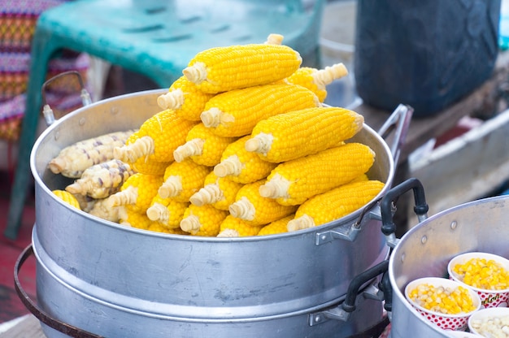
From where the picture was taken, point (241, 166) is about 145 centimetres away.
The distance from the camera to the red and white polka dot cup seen at (440, 317) is 133 centimetres.
The distance between the lens and the corn cob seen at (302, 132) is 144 centimetres.
Point (302, 122) has a depth from the camera of 146 centimetres.
Looking through the camera, the pot handle seen at (354, 293) is about 139 centimetres away.
Looking through the camera, point (380, 270) is about 138 centimetres away.
